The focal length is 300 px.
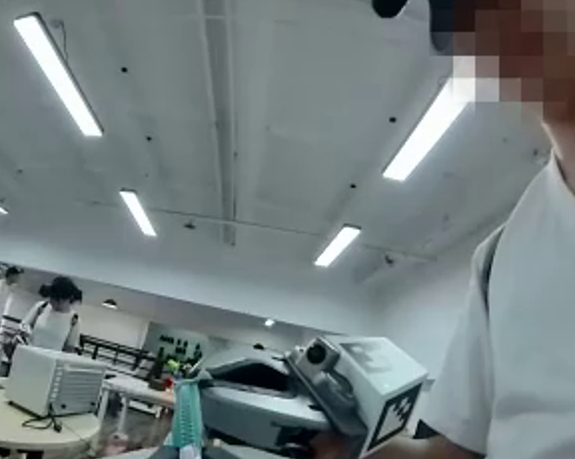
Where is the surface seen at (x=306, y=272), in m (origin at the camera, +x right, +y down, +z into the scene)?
(0.355, 0.762, 5.555)

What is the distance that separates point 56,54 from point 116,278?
158.16 inches

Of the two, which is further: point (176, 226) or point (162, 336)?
point (176, 226)

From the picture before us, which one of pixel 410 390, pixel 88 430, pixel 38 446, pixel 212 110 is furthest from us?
pixel 212 110

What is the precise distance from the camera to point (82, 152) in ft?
12.594

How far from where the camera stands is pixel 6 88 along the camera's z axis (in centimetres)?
265.1

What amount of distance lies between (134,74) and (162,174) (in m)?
1.707

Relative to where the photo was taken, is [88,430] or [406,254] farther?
[406,254]

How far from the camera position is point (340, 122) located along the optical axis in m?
3.068

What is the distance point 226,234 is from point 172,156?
6.181 feet

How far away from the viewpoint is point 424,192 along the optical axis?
3702 mm

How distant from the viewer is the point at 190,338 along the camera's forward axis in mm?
4917

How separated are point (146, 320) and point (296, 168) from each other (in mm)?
3634

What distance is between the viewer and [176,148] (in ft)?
12.364

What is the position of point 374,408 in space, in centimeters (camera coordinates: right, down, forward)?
(7.0, 12.5, 20.1)

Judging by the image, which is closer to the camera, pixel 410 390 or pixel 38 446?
pixel 410 390

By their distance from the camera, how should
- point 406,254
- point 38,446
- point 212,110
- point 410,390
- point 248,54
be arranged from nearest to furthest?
1. point 410,390
2. point 38,446
3. point 248,54
4. point 212,110
5. point 406,254

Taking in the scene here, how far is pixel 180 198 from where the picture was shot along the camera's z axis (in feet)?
15.669

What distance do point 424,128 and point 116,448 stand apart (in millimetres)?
3576

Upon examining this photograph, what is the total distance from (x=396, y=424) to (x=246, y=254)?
5.390m

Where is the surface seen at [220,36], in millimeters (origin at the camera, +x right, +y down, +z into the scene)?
(-430, -1533, 2245)

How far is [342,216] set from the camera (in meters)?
4.482

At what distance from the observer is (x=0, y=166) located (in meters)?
3.886
